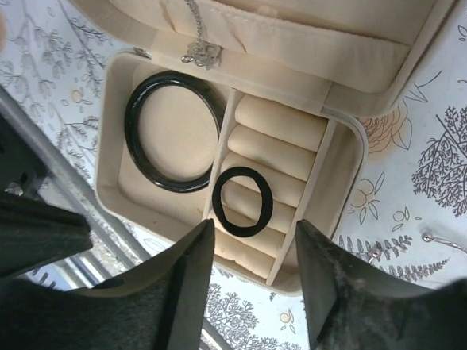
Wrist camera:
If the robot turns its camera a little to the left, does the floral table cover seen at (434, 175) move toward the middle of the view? No.
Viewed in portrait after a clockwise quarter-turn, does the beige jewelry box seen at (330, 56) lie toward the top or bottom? Bottom.
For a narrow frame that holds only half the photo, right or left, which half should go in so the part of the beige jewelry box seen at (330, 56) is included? Right.
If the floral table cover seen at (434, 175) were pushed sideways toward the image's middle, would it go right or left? Left.
